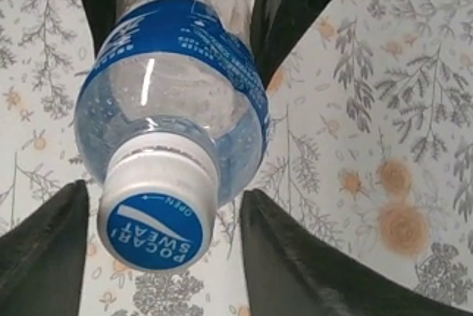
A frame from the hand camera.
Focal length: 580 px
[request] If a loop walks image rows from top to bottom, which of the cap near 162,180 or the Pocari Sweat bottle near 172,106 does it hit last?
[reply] The cap
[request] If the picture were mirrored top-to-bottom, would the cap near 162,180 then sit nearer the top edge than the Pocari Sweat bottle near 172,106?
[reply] Yes
